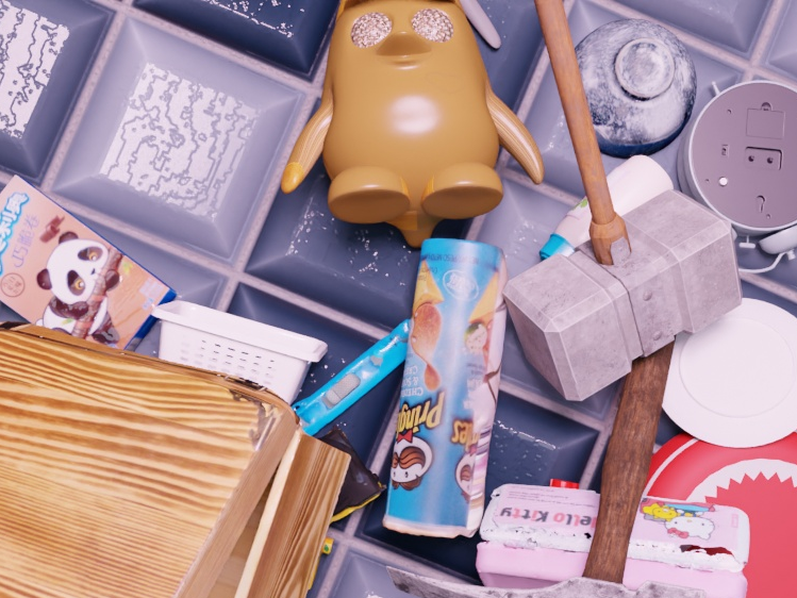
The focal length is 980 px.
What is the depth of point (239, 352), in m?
0.739
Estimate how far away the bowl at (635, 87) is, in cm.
79.7
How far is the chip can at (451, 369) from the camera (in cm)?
77.1
